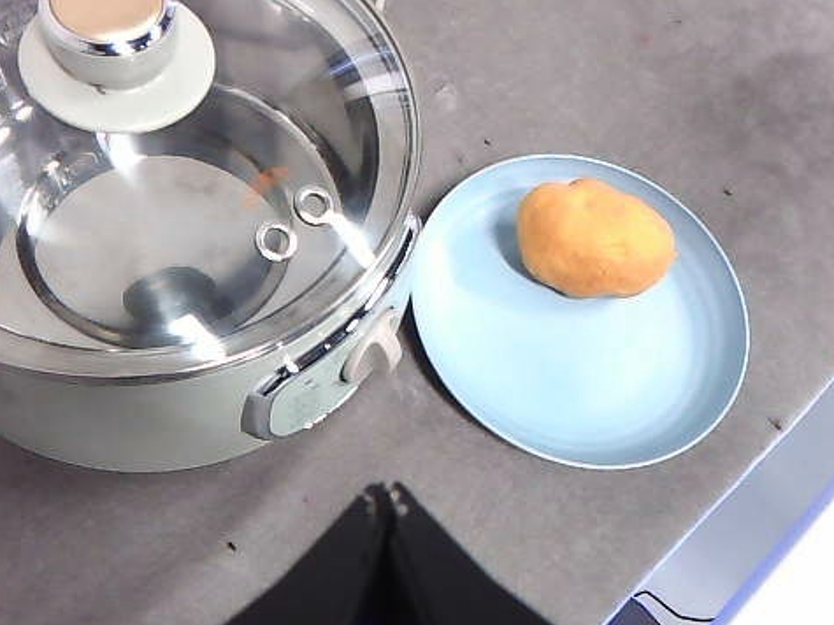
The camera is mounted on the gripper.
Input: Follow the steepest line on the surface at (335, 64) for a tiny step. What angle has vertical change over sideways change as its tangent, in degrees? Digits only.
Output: 61
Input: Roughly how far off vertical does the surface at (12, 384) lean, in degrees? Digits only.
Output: 8
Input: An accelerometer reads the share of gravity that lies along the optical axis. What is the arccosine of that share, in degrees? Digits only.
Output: 28
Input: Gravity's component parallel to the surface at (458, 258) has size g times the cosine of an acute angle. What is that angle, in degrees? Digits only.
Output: 81
